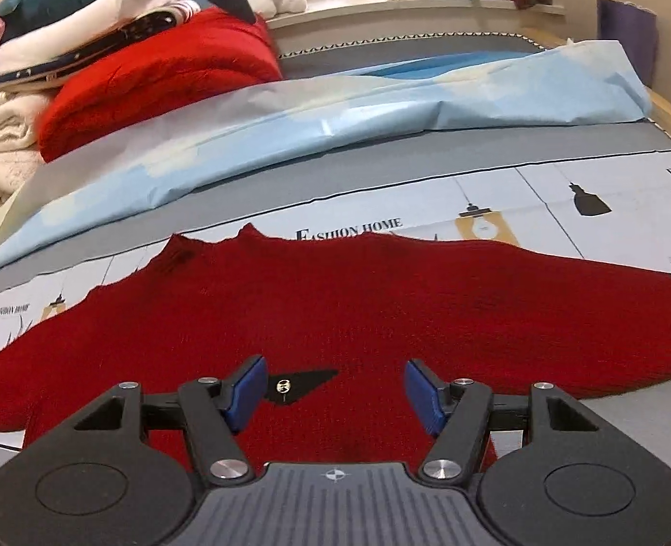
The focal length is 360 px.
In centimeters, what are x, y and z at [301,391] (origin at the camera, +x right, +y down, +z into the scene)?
(-2.8, 9.7, 28.7)

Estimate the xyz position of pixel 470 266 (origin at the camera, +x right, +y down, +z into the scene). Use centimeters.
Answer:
(13.4, -0.7, 34.3)

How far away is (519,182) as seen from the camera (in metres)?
0.426

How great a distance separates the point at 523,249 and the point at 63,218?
0.809 m

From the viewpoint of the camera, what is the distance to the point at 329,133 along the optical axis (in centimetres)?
54.5

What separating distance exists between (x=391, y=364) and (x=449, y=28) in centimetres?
114.3

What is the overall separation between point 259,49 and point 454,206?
0.535 m

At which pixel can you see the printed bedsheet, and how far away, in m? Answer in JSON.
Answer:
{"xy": [558, 196], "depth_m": 0.398}

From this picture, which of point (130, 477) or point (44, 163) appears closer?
point (130, 477)

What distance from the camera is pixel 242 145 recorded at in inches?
23.16

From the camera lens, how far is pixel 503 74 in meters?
0.583

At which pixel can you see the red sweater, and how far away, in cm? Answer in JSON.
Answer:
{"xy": [340, 303], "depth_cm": 33.4}

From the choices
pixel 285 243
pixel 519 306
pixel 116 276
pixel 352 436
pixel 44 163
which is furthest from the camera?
pixel 44 163

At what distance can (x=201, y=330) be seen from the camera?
34.4 cm

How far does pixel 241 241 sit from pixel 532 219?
1.137 ft

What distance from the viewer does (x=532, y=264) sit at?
0.330 meters

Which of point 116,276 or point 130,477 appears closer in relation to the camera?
point 130,477

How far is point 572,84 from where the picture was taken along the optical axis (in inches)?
20.49

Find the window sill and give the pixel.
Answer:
(413, 3)

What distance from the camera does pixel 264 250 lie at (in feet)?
1.307
